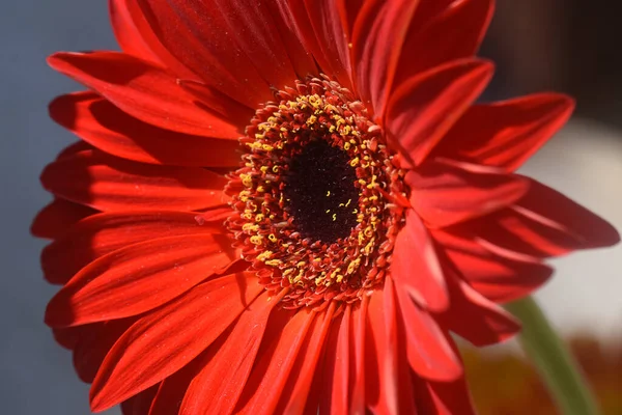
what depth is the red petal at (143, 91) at 14.5 cm.
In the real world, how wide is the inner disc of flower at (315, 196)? 3.3 cm.
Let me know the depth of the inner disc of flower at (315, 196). 15.7 cm.
